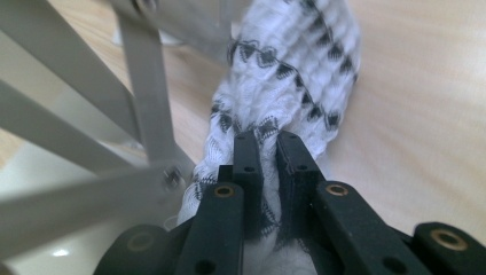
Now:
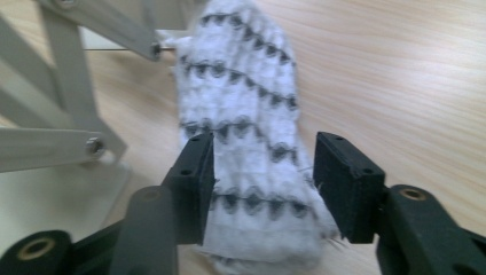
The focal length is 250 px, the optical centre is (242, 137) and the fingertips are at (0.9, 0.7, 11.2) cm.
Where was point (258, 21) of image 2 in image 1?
[335, 10]
